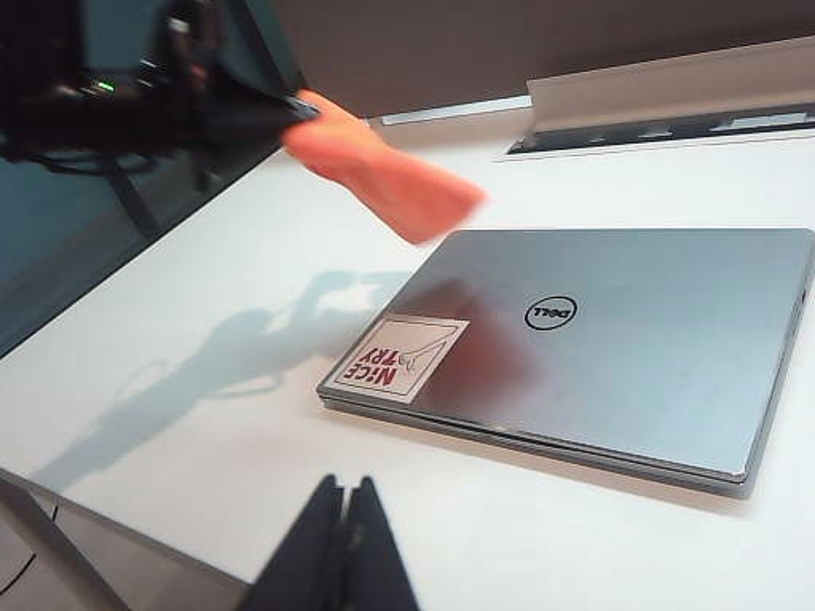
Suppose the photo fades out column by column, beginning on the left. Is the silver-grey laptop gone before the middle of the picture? no
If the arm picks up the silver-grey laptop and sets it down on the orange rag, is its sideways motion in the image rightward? no
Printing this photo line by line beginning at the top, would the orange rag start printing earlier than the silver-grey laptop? yes
